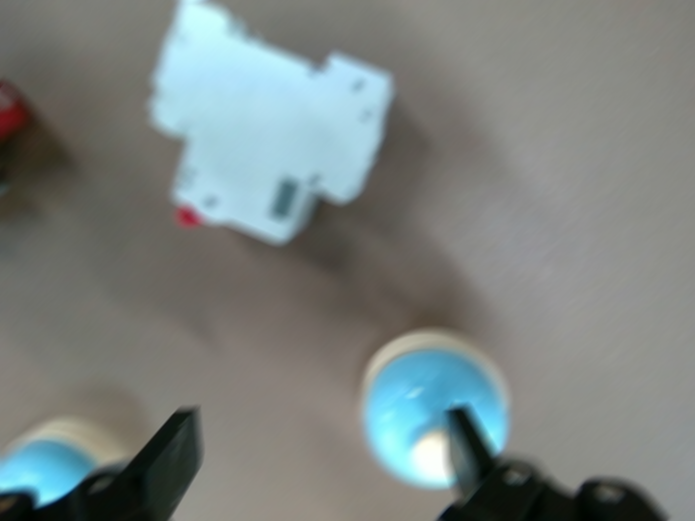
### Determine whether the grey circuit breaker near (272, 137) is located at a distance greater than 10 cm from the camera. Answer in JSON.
{"estimate": true}

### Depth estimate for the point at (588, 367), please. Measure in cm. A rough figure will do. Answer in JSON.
{"estimate_cm": 18}

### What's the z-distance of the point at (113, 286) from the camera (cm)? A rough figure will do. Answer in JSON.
{"estimate_cm": 20}

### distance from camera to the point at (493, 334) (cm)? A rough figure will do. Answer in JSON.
{"estimate_cm": 19}

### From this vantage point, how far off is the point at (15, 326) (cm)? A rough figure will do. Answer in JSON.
{"estimate_cm": 22}

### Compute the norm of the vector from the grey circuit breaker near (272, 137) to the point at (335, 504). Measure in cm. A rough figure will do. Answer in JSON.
{"estimate_cm": 19}

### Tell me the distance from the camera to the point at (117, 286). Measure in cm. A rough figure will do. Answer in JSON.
{"estimate_cm": 20}

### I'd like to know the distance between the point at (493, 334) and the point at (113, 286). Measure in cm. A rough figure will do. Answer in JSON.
{"estimate_cm": 18}

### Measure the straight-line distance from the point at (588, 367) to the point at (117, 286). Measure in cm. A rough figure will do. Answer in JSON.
{"estimate_cm": 22}

